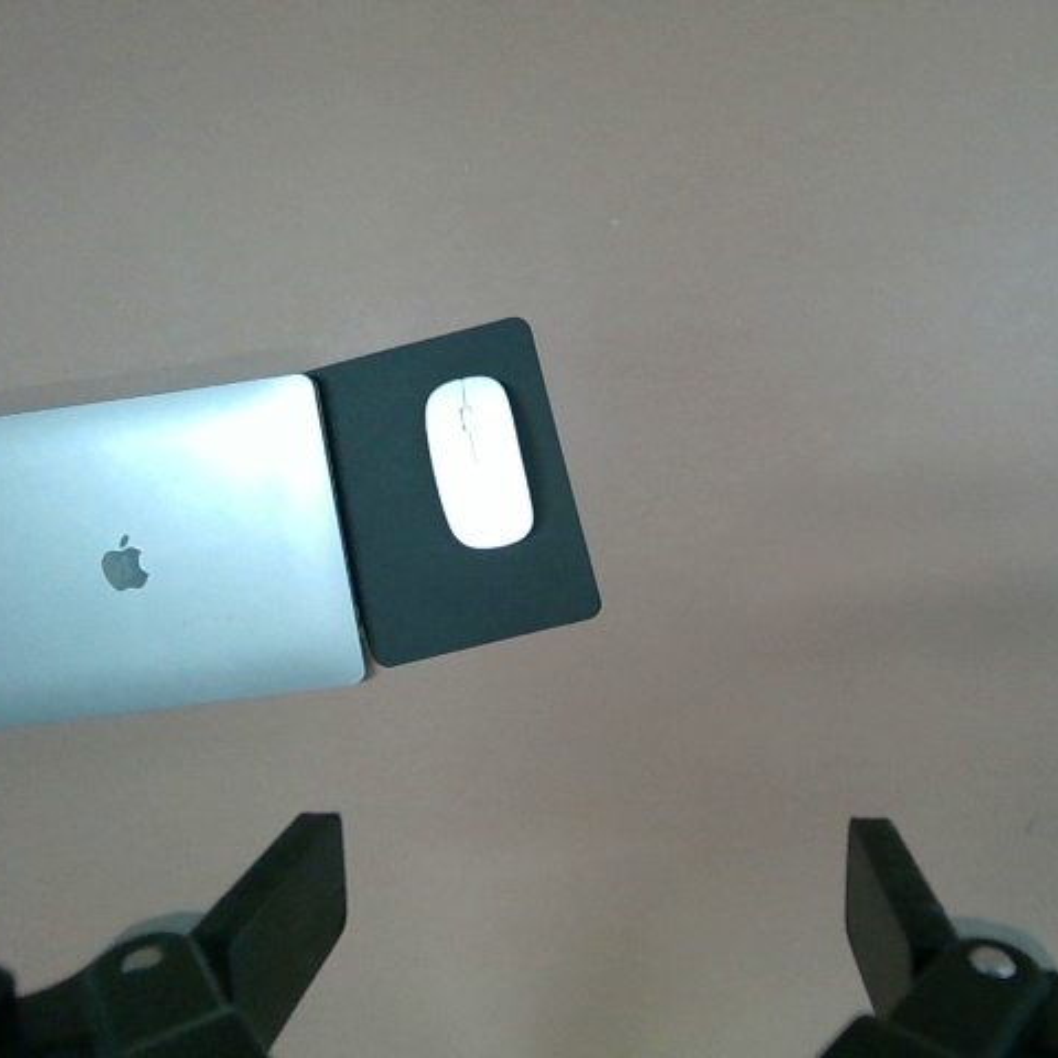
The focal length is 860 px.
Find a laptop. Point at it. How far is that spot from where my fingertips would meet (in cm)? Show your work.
Where the fingertips would meet: at (594, 861), depth ≈ 16.4 cm
Laptop: at (139, 552), depth ≈ 57.5 cm
Forward = object depth - fingertip depth = 57.5 - 16.4 = 41.1 cm
Right of the fingertips ≈ -33.4 cm
Down from the fingertips ≈ -5.3 cm
Total distance = sqrt(forward^2 + right^2 + down^2) = sqrt(41.1^2 + (-33.4)^2 + (-5.3)^2) = 53.2 cm
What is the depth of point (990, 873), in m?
0.607
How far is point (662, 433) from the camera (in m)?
0.571
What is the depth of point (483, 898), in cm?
61.1
